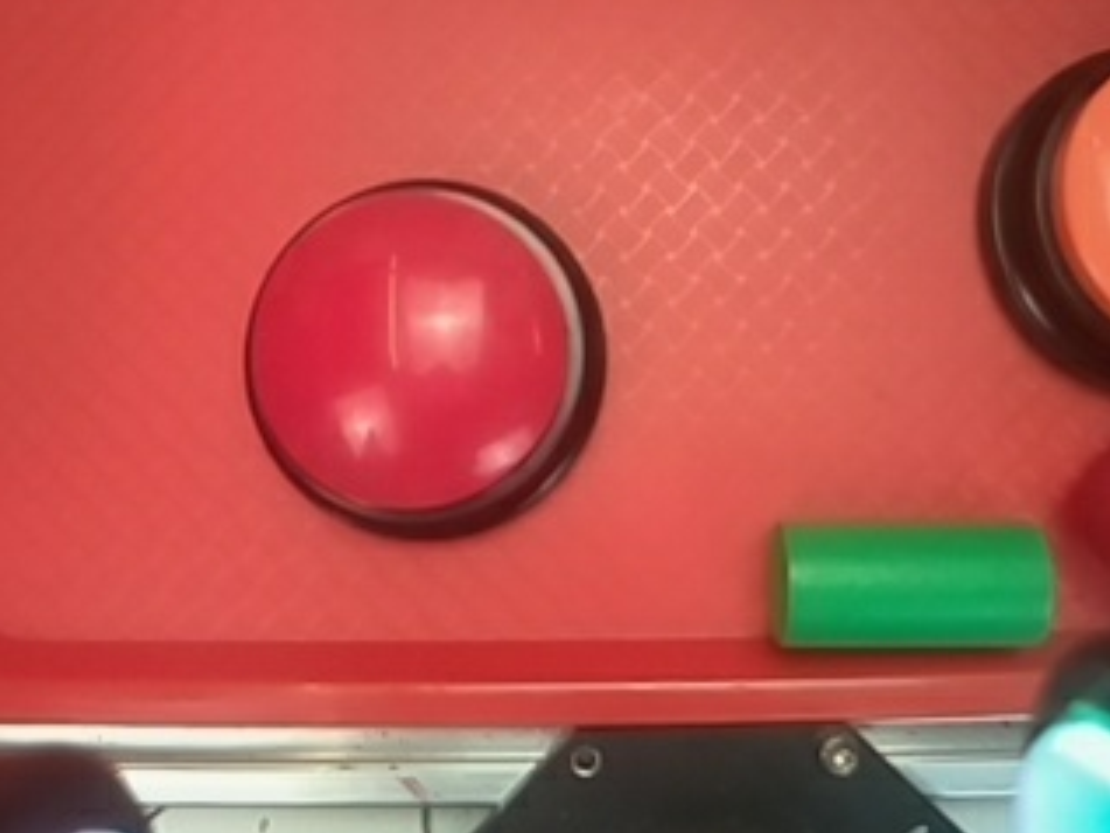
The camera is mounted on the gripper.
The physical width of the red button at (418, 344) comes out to 8.1 centimeters.
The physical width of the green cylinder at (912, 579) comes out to 2.8 centimeters.
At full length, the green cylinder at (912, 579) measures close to 6.4 centimeters.
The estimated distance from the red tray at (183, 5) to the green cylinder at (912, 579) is 23.0 centimeters.
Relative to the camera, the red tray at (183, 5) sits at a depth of 29.2 centimeters.
